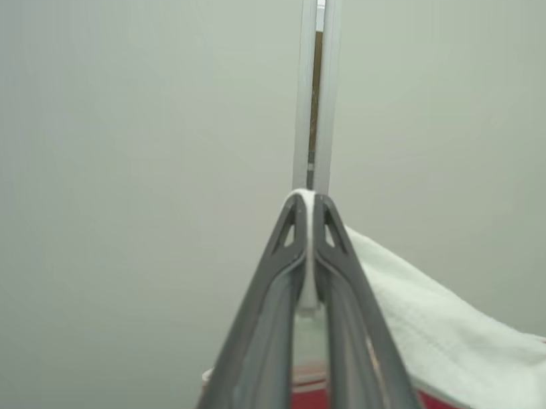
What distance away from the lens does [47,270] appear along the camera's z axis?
651mm

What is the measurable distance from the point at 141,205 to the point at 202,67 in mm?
299

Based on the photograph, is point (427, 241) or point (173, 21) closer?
point (173, 21)

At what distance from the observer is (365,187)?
727 mm

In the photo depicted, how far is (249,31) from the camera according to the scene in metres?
0.643

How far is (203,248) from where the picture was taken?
0.689 m

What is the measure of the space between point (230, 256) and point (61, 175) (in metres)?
0.354

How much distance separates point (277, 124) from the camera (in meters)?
0.678

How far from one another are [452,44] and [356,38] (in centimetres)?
24.3

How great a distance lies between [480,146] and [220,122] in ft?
2.052

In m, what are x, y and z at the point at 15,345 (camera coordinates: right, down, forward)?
(-0.499, 0.274, 0.659)

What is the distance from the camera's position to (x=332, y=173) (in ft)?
2.334

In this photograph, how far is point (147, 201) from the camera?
2.165ft

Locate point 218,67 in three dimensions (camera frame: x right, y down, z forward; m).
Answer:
(-0.107, -0.275, 0.644)

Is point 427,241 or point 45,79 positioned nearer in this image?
point 45,79

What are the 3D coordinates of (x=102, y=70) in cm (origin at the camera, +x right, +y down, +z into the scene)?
(-31.9, -25.2, 61.5)

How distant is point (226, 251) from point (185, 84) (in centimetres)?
34.8

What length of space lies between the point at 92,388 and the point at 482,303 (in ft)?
3.029

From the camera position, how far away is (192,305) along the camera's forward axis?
70.1 cm

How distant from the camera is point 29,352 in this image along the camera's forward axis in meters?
0.665
